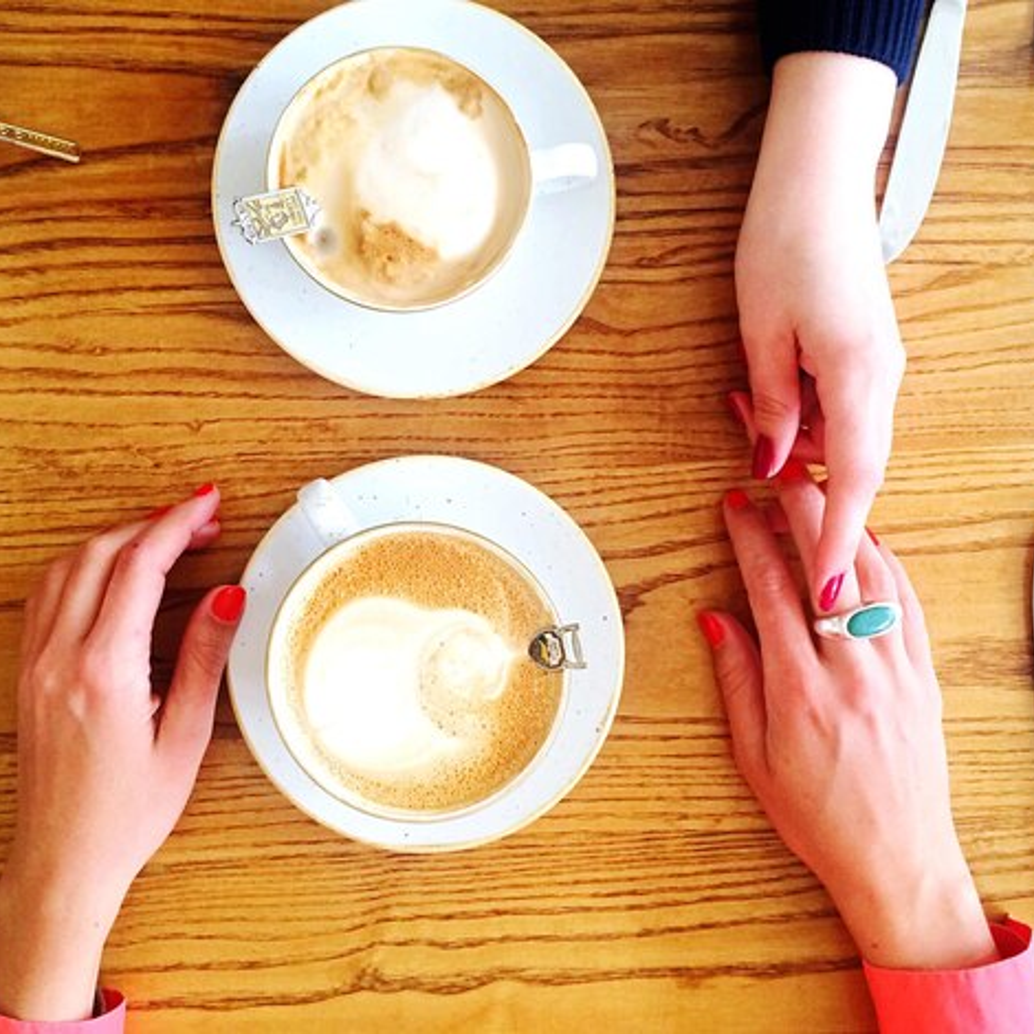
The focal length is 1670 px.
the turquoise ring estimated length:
0.035m
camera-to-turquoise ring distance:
0.629m
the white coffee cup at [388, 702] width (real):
0.108m
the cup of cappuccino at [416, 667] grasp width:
0.108m
